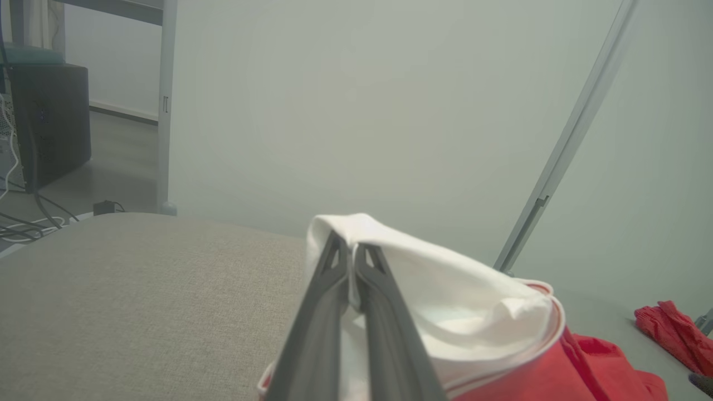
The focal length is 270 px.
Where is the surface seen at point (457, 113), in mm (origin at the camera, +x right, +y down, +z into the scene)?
(248, -242, 663)

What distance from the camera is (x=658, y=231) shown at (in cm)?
83.2

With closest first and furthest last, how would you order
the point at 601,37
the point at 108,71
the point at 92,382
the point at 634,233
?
the point at 92,382 < the point at 601,37 < the point at 634,233 < the point at 108,71

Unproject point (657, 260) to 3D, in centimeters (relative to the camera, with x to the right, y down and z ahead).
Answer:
(103.4, 16.1, 88.1)

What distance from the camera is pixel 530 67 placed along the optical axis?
24.83 inches

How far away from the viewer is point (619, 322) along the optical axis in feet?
1.506

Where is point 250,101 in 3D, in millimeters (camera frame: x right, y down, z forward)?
(-237, -254, 620)

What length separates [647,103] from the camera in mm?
673

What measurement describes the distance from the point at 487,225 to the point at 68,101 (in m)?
1.701

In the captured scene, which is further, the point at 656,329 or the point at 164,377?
the point at 656,329

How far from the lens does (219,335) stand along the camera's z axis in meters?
0.239

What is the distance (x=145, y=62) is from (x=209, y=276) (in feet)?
8.734

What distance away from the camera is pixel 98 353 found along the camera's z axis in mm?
198

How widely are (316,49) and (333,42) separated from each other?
4.0 centimetres

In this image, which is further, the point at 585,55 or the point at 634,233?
the point at 634,233

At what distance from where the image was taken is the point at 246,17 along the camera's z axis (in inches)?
21.88

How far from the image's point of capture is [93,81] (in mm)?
2100

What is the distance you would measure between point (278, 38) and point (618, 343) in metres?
0.818

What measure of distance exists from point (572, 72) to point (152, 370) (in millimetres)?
931

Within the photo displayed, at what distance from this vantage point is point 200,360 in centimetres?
21.4

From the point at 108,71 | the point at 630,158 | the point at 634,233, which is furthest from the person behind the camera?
the point at 108,71

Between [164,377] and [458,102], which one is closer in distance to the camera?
[164,377]

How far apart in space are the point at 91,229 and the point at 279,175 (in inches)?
15.39
